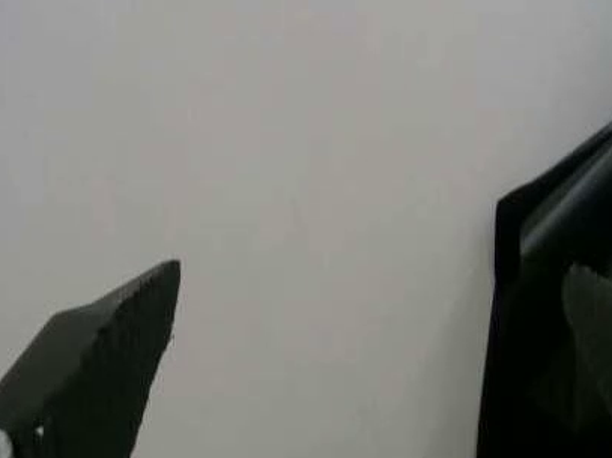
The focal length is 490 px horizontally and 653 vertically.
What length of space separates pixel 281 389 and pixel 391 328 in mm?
103

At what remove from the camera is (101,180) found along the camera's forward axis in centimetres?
40.8

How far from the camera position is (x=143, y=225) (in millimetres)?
411

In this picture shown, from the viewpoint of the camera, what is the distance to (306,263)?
1.350 feet

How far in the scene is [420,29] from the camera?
39.5 cm

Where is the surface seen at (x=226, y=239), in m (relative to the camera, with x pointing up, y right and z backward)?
(-0.007, -0.066, -0.411)

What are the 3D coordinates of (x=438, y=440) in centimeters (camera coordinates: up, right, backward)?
(-14.2, 11.8, -42.3)

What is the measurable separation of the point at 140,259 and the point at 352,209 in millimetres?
179

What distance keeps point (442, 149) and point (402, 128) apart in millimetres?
36

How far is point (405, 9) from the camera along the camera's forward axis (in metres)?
0.394

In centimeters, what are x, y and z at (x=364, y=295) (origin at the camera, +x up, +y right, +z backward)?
(-4.3, 5.0, -41.3)

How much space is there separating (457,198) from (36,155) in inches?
13.52

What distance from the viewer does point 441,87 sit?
1.307 ft

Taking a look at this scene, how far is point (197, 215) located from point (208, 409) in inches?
5.00

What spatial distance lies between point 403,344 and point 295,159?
0.149m

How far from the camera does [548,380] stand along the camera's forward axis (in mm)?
376

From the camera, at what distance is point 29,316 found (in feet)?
1.375

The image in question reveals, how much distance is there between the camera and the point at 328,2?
39.5cm
